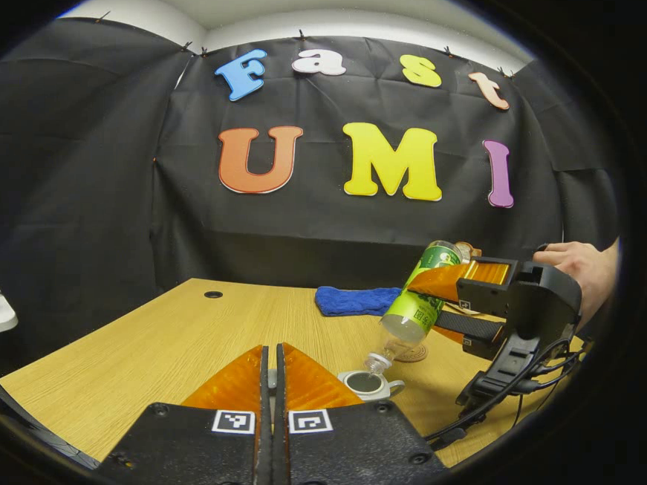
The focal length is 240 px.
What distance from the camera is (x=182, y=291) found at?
59.4 cm

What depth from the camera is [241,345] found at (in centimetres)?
36.6

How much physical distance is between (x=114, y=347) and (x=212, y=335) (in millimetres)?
195

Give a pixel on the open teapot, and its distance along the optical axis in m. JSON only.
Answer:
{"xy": [367, 383], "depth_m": 0.213}

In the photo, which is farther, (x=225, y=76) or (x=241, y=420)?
(x=225, y=76)

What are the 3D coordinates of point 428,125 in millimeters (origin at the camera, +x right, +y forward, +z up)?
(442, 770, 511)

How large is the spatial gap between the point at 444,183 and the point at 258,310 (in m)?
0.78

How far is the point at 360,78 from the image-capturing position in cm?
77.7

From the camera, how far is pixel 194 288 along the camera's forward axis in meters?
0.64

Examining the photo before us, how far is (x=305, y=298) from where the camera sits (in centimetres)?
67.2

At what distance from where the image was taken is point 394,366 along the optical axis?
13.18 inches

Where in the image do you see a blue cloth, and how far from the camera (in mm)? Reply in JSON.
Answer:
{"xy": [353, 301], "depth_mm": 606}

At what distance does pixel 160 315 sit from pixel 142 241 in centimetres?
46.5

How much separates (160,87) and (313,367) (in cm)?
125.3

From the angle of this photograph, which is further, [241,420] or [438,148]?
[438,148]

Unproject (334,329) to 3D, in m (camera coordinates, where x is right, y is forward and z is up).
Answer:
(0.031, 0.480, -0.210)

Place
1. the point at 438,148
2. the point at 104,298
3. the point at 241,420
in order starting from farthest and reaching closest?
1. the point at 438,148
2. the point at 104,298
3. the point at 241,420

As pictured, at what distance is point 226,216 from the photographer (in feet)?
2.53

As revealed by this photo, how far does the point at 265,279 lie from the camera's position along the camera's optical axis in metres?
0.78

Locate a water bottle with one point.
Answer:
(417,301)

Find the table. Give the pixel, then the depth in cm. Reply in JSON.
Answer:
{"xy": [151, 348], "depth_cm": 28.5}
